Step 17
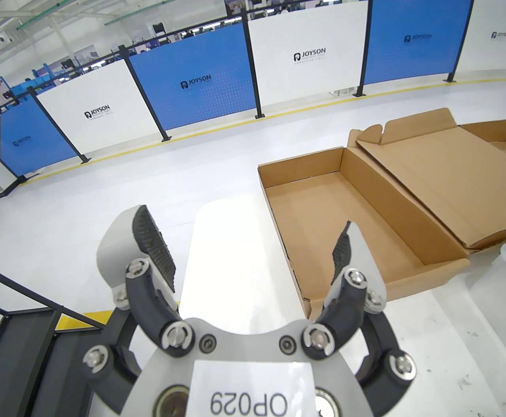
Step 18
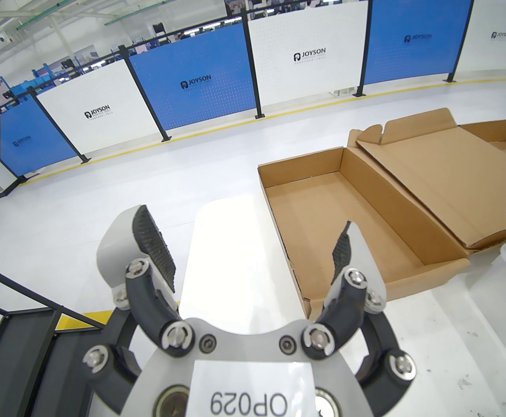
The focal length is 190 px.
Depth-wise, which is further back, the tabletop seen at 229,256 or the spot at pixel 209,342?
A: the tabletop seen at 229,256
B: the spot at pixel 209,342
A: the tabletop seen at 229,256
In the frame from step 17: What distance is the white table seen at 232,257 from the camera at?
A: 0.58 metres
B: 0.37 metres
B: 0.37 metres
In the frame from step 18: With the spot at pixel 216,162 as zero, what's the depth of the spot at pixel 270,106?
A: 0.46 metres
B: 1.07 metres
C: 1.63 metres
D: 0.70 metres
D: 0.70 metres
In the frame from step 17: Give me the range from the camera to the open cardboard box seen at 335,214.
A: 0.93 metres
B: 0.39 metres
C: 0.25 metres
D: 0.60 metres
B: 0.39 metres
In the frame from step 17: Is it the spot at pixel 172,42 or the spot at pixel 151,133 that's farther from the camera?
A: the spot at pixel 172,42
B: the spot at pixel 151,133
B: the spot at pixel 151,133
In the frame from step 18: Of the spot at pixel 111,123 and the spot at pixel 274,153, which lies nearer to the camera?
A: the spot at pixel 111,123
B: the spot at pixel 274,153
B: the spot at pixel 274,153
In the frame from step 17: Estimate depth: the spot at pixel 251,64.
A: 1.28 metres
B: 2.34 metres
B: 2.34 metres
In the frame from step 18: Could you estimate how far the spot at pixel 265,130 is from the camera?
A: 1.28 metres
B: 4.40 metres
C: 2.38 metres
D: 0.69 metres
C: 2.38 metres
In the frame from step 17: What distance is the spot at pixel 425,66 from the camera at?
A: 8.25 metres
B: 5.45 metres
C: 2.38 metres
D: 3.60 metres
C: 2.38 metres
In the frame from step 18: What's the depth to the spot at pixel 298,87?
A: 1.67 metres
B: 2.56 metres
B: 2.56 metres
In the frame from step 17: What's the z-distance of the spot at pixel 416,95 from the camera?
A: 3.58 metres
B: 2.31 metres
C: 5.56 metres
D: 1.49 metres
B: 2.31 metres
